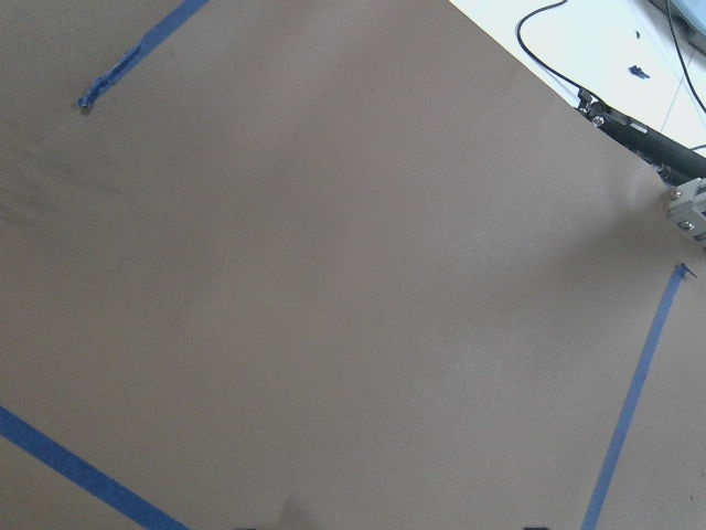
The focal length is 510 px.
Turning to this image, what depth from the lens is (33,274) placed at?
25.8cm

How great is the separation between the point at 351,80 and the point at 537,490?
0.962ft

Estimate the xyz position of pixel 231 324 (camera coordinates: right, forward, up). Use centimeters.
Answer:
(-6.8, 28.4, -3.1)

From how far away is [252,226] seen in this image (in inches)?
11.90

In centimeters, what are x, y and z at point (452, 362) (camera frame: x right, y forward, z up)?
(6.2, 32.3, -5.9)

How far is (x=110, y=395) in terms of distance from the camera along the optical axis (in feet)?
0.840

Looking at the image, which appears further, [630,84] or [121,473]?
[630,84]

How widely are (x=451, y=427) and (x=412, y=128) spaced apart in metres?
0.201

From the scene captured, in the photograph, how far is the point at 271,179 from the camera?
0.314m

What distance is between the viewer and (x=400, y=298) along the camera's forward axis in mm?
323

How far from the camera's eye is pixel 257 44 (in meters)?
0.335

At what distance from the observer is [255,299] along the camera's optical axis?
0.959ft

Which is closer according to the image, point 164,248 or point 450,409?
point 164,248

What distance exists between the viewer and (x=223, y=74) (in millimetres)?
321

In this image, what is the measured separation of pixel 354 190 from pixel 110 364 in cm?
17.4

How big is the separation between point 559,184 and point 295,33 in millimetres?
223

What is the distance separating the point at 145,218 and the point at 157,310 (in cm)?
5.2

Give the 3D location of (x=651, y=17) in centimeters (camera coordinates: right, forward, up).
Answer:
(38.9, 66.6, 32.8)

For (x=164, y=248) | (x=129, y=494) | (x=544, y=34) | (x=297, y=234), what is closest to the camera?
(x=129, y=494)

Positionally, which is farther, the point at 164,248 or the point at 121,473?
the point at 164,248

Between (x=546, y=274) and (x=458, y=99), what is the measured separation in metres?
0.143

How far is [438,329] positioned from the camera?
32.6 cm

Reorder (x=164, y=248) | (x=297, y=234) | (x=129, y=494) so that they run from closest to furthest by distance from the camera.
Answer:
1. (x=129, y=494)
2. (x=164, y=248)
3. (x=297, y=234)
